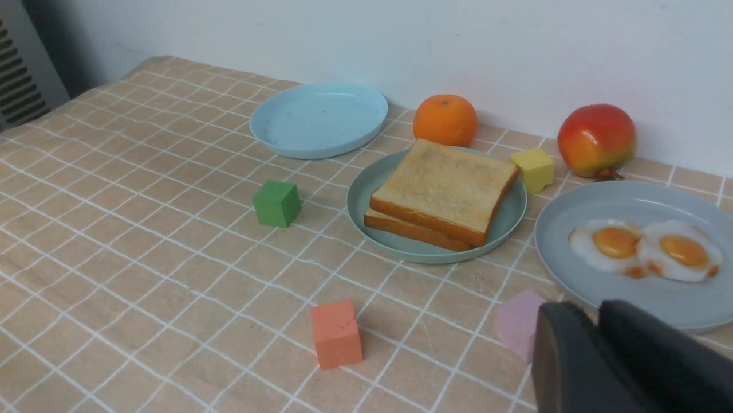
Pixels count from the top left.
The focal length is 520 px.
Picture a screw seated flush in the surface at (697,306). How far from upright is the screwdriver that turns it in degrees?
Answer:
3
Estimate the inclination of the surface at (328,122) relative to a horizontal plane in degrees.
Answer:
2
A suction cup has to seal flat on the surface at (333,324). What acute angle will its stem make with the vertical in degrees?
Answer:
1
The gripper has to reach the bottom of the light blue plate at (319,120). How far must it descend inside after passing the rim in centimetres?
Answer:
1.8
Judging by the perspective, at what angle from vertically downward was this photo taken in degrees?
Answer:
52
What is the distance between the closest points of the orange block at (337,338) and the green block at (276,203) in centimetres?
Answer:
15.3
